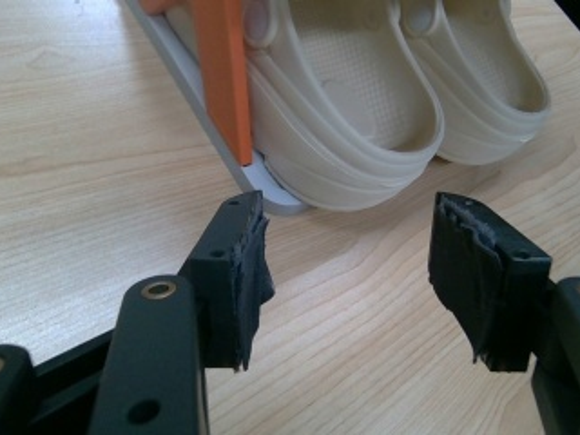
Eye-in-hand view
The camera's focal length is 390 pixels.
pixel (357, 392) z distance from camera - 0.186 m
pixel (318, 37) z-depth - 0.222 m
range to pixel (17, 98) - 0.192 m
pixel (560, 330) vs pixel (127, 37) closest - Pixel (560, 330)
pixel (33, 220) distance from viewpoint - 0.171 m
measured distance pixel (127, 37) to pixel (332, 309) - 0.192 m
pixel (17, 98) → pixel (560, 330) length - 0.229 m
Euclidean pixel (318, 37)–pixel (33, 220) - 0.170 m
